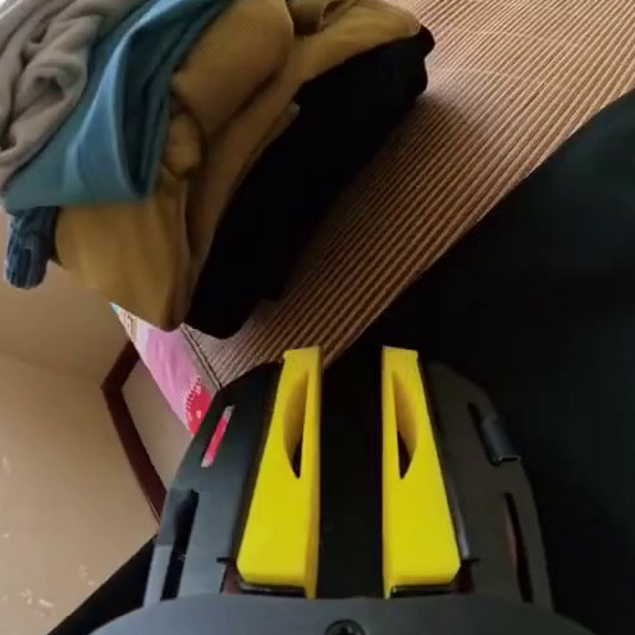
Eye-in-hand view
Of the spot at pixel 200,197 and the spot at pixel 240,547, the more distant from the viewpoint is the spot at pixel 200,197.
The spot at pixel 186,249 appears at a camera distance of 0.19 meters.
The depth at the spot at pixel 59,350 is 1.19 meters.
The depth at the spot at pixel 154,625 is 0.04 meters.
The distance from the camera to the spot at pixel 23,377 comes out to 1.06 meters.
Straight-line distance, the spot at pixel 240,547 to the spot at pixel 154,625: 0.02 meters.
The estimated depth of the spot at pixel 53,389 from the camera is 1.13 meters.
